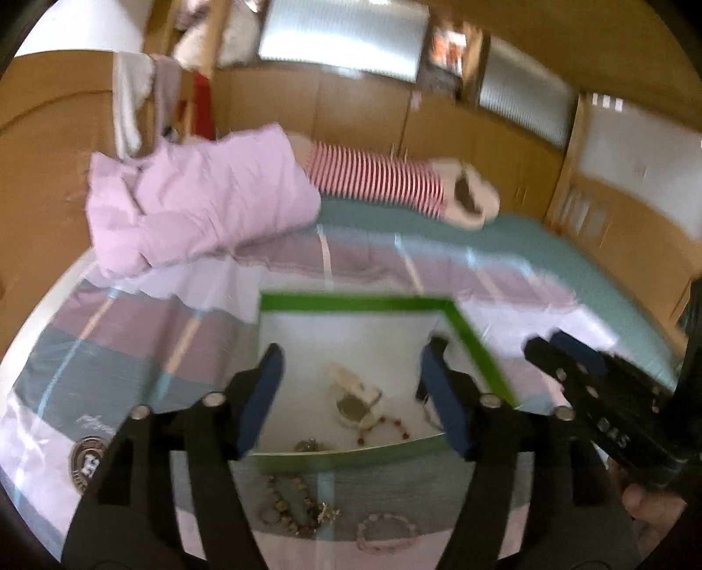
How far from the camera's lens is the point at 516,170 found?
1172 millimetres

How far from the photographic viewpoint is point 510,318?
1.600 feet

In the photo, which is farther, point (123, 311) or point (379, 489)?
point (123, 311)

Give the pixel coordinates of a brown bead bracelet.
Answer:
[284,509]

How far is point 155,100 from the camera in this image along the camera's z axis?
0.47 metres

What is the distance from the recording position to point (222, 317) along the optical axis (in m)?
0.36

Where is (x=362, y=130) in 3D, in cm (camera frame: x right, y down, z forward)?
(4.7, -62.5, 102.1)

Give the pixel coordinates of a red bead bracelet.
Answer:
(386, 428)

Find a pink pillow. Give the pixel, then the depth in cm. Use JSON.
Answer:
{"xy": [193, 197], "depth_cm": 44.7}

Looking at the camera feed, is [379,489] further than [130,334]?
No

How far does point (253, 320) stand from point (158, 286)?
0.640 ft

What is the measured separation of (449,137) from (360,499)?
51.26 inches

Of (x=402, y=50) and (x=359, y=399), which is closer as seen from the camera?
(x=359, y=399)

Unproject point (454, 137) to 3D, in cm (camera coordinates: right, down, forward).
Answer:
(48.1, -65.7, 106.2)

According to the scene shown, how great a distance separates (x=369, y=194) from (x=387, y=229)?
24.3 cm

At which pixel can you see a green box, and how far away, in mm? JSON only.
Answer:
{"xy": [351, 301], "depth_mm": 355}

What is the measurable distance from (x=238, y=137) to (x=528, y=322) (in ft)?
2.68

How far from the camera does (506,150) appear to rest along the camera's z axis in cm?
110.6

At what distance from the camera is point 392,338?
38.5 cm

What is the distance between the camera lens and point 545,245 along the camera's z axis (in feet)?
3.30

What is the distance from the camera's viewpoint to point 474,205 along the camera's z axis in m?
0.90

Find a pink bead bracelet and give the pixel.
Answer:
(386, 529)

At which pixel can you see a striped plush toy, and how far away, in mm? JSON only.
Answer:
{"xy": [395, 184], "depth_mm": 926}
